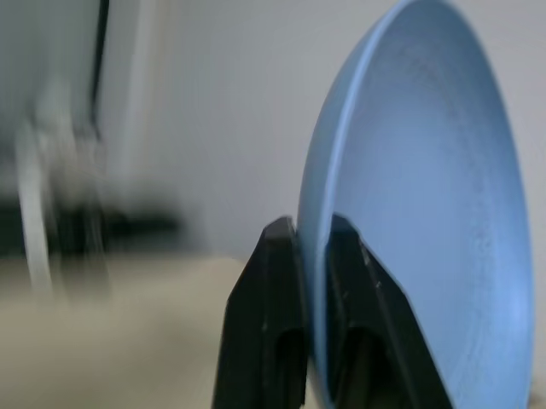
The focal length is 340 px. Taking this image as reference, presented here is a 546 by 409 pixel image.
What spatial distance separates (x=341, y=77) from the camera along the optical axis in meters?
0.084

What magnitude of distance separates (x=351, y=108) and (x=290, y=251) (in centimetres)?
3.4

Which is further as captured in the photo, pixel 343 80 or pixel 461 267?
pixel 461 267

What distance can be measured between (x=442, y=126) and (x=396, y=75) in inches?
2.14

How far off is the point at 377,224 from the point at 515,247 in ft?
0.397

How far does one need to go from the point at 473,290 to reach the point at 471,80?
0.110 metres

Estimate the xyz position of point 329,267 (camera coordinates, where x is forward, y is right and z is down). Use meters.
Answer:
(0.067, 0.012, 0.013)

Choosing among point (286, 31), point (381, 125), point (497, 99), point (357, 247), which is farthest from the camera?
point (286, 31)

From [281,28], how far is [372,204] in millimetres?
787

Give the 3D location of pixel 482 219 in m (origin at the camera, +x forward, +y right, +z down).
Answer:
(0.197, 0.126, 0.009)

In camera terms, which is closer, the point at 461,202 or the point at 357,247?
the point at 357,247

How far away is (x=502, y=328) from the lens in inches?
6.99

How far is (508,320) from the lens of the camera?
0.180 meters

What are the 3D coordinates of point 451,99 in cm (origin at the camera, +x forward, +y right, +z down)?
(15.9, 8.7, -5.0)

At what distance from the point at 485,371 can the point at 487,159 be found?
0.372 feet

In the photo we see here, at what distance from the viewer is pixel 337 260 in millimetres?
68

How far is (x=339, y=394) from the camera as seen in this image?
2.52 inches

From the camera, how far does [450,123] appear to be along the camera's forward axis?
167mm

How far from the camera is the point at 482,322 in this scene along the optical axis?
176 mm

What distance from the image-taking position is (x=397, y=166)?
0.451ft

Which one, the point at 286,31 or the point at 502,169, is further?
the point at 286,31

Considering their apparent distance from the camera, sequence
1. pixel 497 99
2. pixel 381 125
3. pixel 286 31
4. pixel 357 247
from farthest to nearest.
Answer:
pixel 286 31 > pixel 497 99 > pixel 381 125 > pixel 357 247

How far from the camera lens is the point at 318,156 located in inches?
3.02
